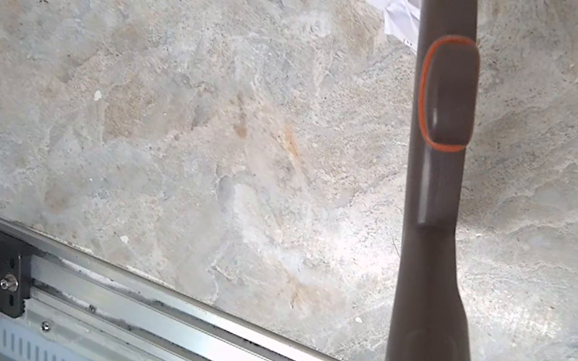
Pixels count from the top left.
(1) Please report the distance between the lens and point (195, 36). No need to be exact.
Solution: about 39 cm
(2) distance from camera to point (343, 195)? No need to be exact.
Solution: about 34 cm
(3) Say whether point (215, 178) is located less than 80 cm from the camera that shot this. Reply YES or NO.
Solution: YES
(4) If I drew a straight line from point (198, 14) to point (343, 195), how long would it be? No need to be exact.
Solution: about 16 cm
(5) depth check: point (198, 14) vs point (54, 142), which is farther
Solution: point (54, 142)
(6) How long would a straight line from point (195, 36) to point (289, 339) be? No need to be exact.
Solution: about 22 cm
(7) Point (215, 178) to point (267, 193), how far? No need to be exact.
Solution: about 5 cm
